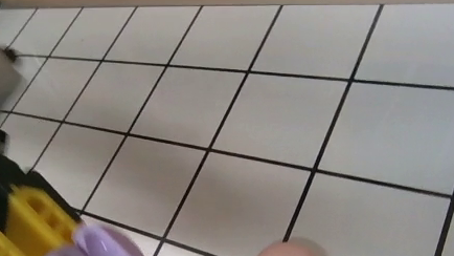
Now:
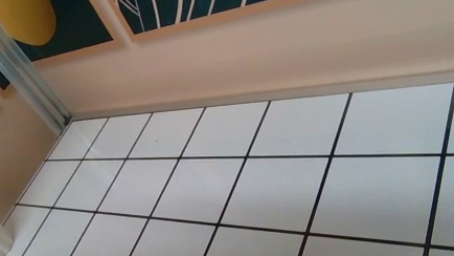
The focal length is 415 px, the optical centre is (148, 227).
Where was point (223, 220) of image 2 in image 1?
[132, 131]
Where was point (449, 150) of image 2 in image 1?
[356, 76]
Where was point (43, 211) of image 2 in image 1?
out of view
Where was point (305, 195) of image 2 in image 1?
[215, 111]
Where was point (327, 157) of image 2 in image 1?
[244, 73]
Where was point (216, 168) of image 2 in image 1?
[136, 75]
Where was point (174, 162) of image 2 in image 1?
[95, 64]
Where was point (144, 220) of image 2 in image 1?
[57, 124]
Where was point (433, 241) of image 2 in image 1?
[320, 166]
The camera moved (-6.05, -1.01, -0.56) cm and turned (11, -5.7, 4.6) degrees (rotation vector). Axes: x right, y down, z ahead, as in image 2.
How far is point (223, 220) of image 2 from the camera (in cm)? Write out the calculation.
Same point in image 1: (132, 131)
Lens distortion: small
Without the rotation = (132, 131) rotated by (-11, 5.7, -4.6) degrees = (169, 212)
Shift in x = 169 - 223 = -54 px
Pixels from centre = 169 - 148 = 21 px
Depth = (focal length · move right - pixels from centre · move ahead) / shift = (415 · (-6.05) - 21 · (-0.56)) / (-54) = (-2510.75 - (-11.76)) / (-54) = -2498.99 / (-54) = 46.3 cm
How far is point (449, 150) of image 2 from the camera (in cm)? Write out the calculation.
Same point in image 1: (356, 76)
Lens distortion: small
Without the rotation = (356, 76) rotated by (-11, 5.7, -4.6) degrees = (387, 138)
Shift in x = 387 - 449 = -62 px
Pixels from centre = 387 - 148 = 239 px
Depth = (focal length · move right - pixels from centre · move ahead) / shift = (415 · (-6.05) - 239 · (-0.56)) / (-62) = (-2510.75 - (-133.84)) / (-62) = -2376.91 / (-62) = 38.3 cm
